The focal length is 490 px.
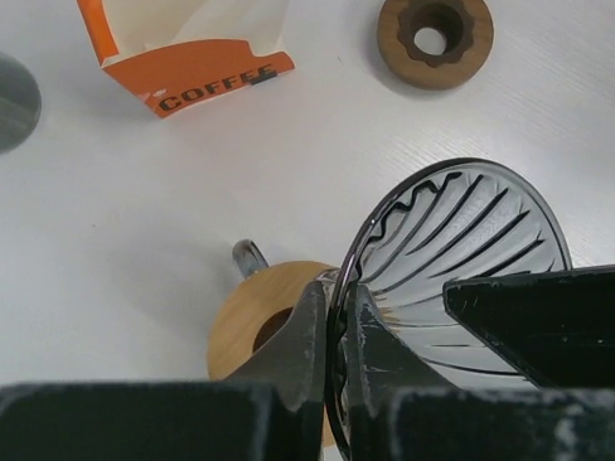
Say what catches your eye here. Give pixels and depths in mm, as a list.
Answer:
- orange pack (190, 54): 344 mm
- filters (209, 1): 340 mm

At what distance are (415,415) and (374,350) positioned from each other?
0.197 feet

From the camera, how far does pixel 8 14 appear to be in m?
0.451

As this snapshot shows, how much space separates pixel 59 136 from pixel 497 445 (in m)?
0.478

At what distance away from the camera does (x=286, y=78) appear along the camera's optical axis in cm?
43.8

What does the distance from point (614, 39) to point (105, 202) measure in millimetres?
480

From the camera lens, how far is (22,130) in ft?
1.438

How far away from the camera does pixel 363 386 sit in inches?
2.89

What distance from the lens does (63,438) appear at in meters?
0.033

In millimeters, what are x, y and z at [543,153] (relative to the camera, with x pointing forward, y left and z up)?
(424, -211, 69)

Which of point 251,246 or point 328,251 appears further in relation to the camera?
point 328,251

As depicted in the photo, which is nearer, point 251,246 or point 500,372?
point 500,372

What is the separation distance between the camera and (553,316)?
15.8 centimetres

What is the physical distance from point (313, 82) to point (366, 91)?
0.047 m

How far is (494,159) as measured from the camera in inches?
16.79

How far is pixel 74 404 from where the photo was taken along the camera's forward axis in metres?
0.034

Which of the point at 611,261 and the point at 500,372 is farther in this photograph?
the point at 611,261

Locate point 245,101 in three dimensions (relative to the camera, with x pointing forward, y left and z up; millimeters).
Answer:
(437, 54, 113)
